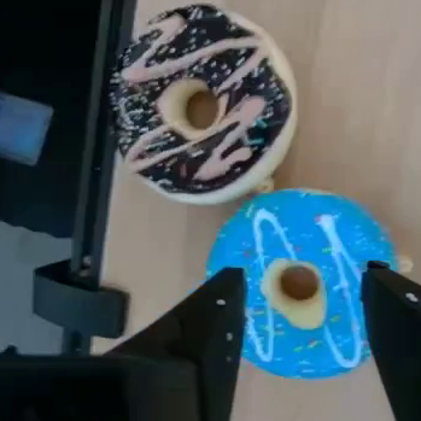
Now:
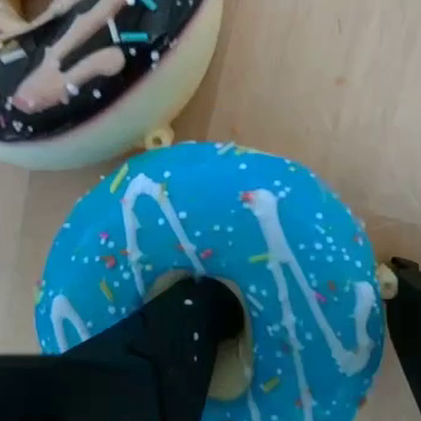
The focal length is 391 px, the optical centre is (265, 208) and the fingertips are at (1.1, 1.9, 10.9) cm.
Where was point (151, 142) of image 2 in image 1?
[261, 188]
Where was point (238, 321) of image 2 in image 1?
[315, 286]
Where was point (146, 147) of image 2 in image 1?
[258, 191]
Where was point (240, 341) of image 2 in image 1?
[316, 297]
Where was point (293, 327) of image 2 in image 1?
[347, 287]
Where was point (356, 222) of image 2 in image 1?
[380, 228]
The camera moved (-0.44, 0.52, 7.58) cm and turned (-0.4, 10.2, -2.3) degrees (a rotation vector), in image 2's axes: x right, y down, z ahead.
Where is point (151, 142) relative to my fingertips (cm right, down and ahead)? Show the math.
Match in image 1: (261, 188)
Lens distortion: small
With the camera's turn undone = (261, 188) rotated by (0.4, -10.2, 2.3) degrees = (191, 183)
Disparity in y = 183 - 142 = 41 px
Pixels from centre = 183 - 208 = -25 px
Depth = (focal length · move down - pixels from centre · move ahead) / disparity = (391 · 0.52 - (-25) · 7.58) / 41 = (203.32 - (-189.5)) / 41 = 392.82 / 41 = 9.6 cm
Right of the camera = (x - centre x) · depth / focal length = (151 - 265) · 9.6 / 391 = -2.8 cm
Down from the camera = (y - centre y) · depth / focal length = (142 - 208) · 9.6 / 391 = -1.6 cm
From the fingertips = (right, down, depth) - fingertips = (-2.8, -1.6, 9.6) - (1.1, 1.9, 10.9) = (-3.9, -3.5, -1.3) cm
Would closing now pinch that exact spot? no
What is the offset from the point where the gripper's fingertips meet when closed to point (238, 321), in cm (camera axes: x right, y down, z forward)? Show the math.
Match in image 1: (315, 286)
Lens distortion: small
With the camera's turn undone = (315, 286) rotated by (0.4, -10.2, 2.3) degrees = (242, 283)
Disparity in y = 283 - 321 = -38 px
Pixels from centre = 283 - 208 = 75 px
Depth = (focal length · move down - pixels from centre · move ahead) / disparity = (391 · 0.52 - 75 · 7.58) / (-38) = (203.32 - 568.5) / (-38) = -365.18 / (-38) = 9.6 cm
Right of the camera = (x - centre x) · depth / focal length = (238 - 265) · 9.6 / 391 = -0.7 cm
Down from the camera = (y - centre y) · depth / focal length = (321 - 208) · 9.6 / 391 = 2.8 cm
From the fingertips = (right, down, depth) - fingertips = (-0.7, 2.8, 9.6) - (1.1, 1.9, 10.9) = (-1.8, 0.9, -1.3) cm
Would closing now pinch that exact spot? yes
